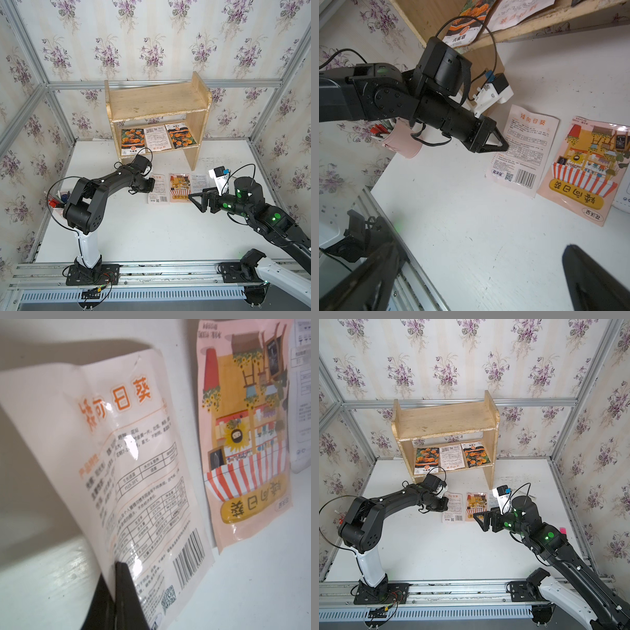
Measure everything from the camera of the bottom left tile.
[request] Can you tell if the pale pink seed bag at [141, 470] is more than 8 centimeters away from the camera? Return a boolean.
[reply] True
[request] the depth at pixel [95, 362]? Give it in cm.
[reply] It's about 9.4 centimeters away.
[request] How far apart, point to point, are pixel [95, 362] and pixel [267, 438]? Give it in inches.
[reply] It comes to 6.7 inches.
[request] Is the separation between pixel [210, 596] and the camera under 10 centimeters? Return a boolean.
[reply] False
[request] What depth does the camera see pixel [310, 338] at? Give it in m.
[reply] Estimated at 0.203 meters.
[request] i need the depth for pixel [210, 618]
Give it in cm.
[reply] 18.5 centimeters.
